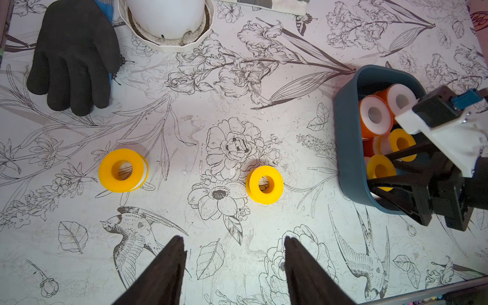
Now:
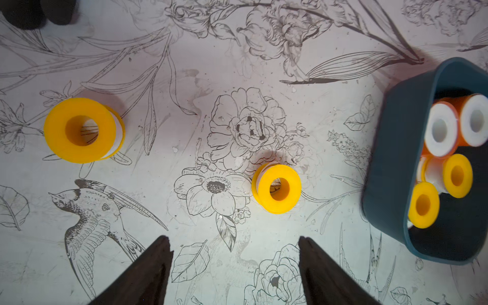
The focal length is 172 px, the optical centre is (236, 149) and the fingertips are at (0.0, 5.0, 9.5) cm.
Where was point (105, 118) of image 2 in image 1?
[136, 158]
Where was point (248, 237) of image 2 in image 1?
[252, 230]
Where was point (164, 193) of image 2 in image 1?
[181, 206]
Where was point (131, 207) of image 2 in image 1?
[158, 222]
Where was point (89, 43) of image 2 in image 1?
[120, 114]
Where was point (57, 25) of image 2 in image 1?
[100, 108]
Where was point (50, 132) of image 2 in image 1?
[102, 174]
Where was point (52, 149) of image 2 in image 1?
[104, 185]
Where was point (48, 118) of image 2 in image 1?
[100, 165]
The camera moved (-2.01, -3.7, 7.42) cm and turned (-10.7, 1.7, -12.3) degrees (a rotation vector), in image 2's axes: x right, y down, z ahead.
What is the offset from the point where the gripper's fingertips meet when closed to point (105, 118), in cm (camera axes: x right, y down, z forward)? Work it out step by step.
Match in image 1: (136, 158)
Lens distortion: small
Without the rotation = (136, 158) rotated by (10.7, -1.7, 12.3) degrees = (131, 103)
Parallax in x = 131 - 105 = 26 px
Pixels from centre = 131 - 236 = -105 px
Depth = (focal length * move right - pixels from centre * move ahead) / parallax = (172 * (-2.01) - (-105) * 7.42) / 26 = (-345.72 - (-779.1)) / 26 = 433.38 / 26 = 16.7 cm
Right of the camera: about -12.7 cm
Down from the camera: about -2.8 cm
From the fingertips = (right, down, depth) - fingertips = (-12.7, -2.8, 16.7) - (0.0, 5.0, 9.5) = (-12.7, -7.8, 7.2) cm
Between the fingers? no
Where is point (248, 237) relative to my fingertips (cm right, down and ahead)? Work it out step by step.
Match in image 1: (252, 230)
Lens distortion: small
Without the rotation = (252, 230) rotated by (10.7, -1.7, 12.3) degrees = (233, 195)
Parallax in y = 195 - 237 = -42 px
Pixels from centre = 195 - 149 = 46 px
Depth = (focal length * move down - pixels from centre * move ahead) / parallax = (172 * (-3.7) - 46 * 7.42) / (-42) = (-636.4 - 341.32) / (-42) = -977.72 / (-42) = 23.3 cm
Right of the camera: about 1.7 cm
Down from the camera: about 11.2 cm
From the fingertips = (right, down, depth) - fingertips = (1.7, 11.2, 23.3) - (0.0, 5.0, 9.5) = (1.7, 6.2, 13.8) cm
Between the fingers? no
